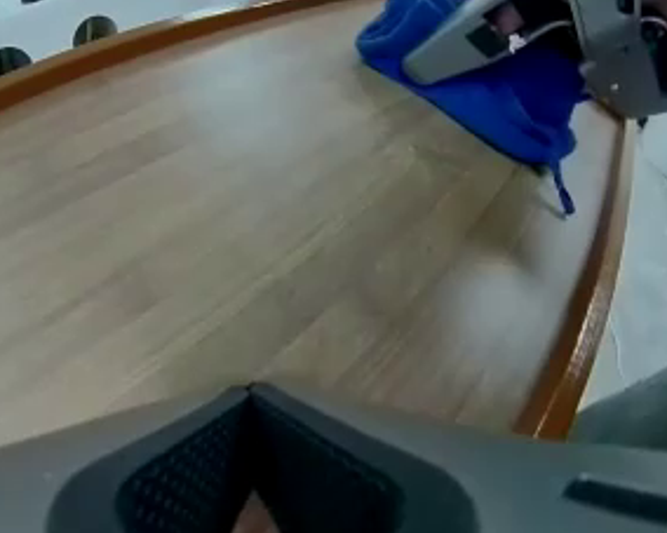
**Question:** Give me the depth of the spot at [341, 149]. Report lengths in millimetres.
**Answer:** 184 mm

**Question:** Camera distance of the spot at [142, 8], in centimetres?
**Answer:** 57.3 cm

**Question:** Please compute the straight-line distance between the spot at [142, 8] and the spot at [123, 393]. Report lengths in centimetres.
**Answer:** 83.8 cm

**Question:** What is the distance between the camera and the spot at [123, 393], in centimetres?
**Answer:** 10.3 cm

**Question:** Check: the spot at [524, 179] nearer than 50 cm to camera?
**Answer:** Yep

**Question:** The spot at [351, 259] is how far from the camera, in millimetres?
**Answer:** 153 mm

